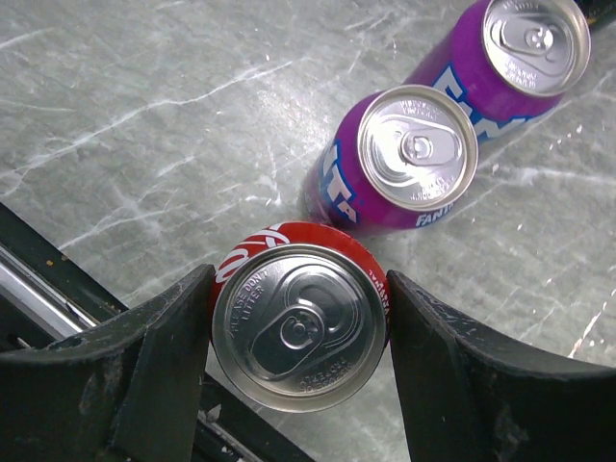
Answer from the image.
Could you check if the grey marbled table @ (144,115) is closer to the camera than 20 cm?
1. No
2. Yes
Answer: 1
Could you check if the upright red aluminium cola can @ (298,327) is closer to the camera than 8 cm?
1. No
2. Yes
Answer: 1
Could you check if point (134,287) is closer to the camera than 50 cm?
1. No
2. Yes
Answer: 2
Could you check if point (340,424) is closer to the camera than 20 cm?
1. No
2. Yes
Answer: 1
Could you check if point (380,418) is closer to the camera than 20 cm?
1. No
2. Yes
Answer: 2
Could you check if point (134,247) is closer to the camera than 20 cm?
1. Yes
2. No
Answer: 2
